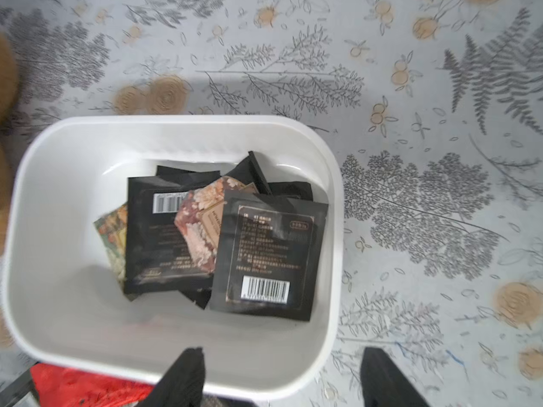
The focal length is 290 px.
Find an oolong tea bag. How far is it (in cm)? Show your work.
Location: (265, 277)
Endpoints: (218, 249), (318, 263)
Apparent span = sqrt((318 - 218)^2 + (263 - 249)^2) = 101 px
Actual span: about 7.7 cm
Distance from the camera = focal length * actual span / apparent span = 290 * 7.7 / 101 = 22.1 cm
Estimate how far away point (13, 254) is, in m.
0.21
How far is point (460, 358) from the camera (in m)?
0.21
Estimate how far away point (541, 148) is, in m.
0.21
